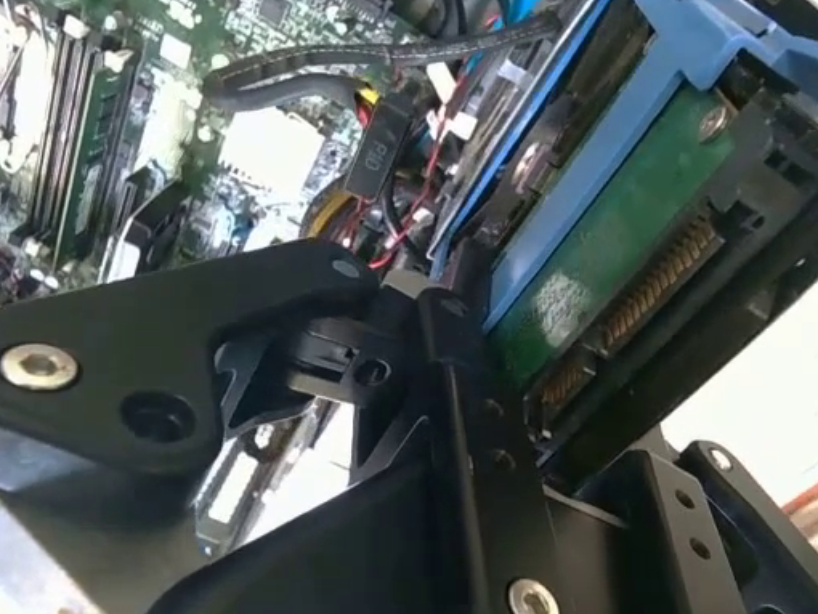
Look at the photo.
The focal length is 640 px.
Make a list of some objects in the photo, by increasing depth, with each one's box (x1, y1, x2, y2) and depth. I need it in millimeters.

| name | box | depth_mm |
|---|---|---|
| black cable | [212, 74, 369, 112] | 144 |
| black cable | [204, 11, 560, 104] | 161 |
| black cable | [380, 176, 428, 266] | 273 |

